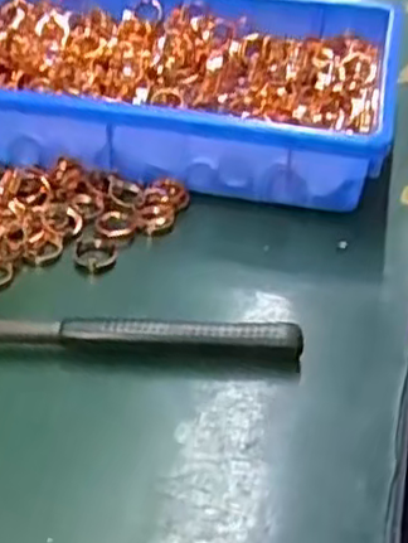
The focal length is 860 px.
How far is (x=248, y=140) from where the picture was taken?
1.867ft

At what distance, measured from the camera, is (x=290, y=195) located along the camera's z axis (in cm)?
60.3

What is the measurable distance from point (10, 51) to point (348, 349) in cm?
38.0

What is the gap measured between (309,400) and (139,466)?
0.342 ft

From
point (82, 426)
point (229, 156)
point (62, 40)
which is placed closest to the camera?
point (82, 426)

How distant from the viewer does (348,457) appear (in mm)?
434

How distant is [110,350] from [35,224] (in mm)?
127

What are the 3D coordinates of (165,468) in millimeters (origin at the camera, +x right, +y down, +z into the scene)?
(-19, 97, 417)

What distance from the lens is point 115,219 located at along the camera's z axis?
569mm

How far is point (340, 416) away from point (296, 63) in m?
0.36

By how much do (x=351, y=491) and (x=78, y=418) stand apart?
143mm

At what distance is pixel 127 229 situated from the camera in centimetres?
56.7

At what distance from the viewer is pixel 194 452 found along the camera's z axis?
1.399ft

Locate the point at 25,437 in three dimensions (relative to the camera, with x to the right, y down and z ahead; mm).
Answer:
(-91, 84, 427)

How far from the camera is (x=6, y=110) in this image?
0.58m

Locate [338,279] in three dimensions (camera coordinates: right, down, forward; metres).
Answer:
(0.084, 0.005, 0.551)

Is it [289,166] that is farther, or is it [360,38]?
[360,38]

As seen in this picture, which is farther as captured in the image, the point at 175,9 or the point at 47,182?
the point at 175,9

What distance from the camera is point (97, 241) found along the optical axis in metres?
0.55

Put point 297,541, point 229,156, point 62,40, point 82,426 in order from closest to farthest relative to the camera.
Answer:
point 297,541 < point 82,426 < point 229,156 < point 62,40

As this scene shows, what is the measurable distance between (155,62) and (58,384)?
0.33 meters

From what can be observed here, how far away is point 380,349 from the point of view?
19.55 inches
